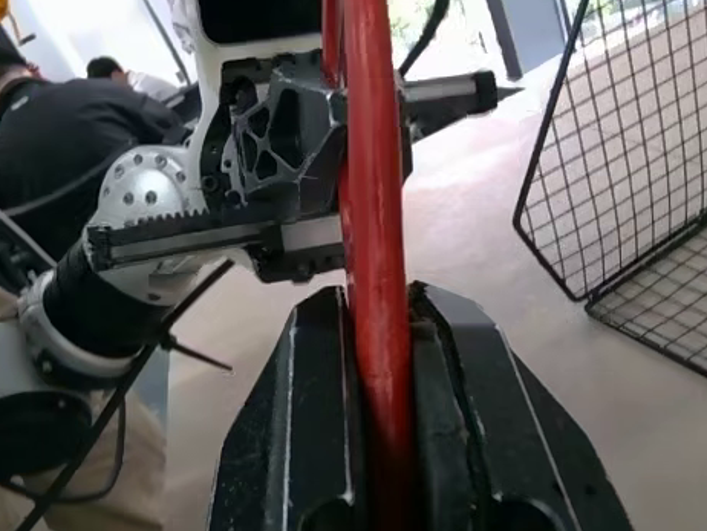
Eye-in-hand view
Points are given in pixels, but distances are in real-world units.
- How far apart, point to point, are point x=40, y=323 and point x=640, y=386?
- Approx. 0.28 m
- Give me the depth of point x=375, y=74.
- Approx. 0.07 m
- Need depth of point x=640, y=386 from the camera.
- Approx. 0.27 m
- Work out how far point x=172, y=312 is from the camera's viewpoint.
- Approx. 0.29 m
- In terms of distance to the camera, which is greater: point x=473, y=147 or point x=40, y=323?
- Point x=473, y=147
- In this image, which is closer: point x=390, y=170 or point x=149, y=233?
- Point x=390, y=170
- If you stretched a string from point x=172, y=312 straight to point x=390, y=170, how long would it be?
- Approx. 0.24 m
